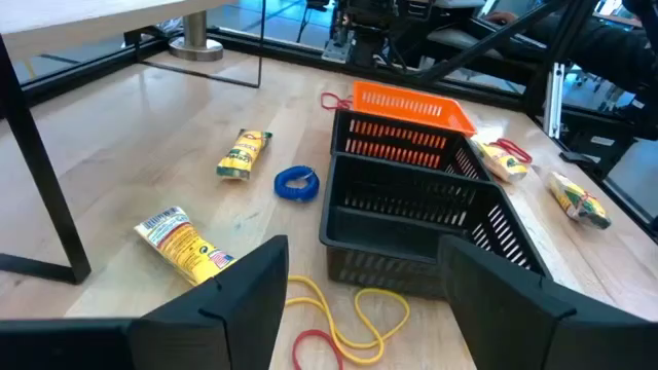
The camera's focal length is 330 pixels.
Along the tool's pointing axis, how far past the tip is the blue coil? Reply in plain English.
Roughly 23.8 cm.
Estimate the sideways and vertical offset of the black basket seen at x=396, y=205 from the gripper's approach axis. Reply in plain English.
Go 4.9 cm to the right and 6.5 cm down.
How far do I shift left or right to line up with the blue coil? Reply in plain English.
Looks like 4.3 cm to the left.
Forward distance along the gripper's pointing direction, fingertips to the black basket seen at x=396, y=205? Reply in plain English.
19.0 cm forward.
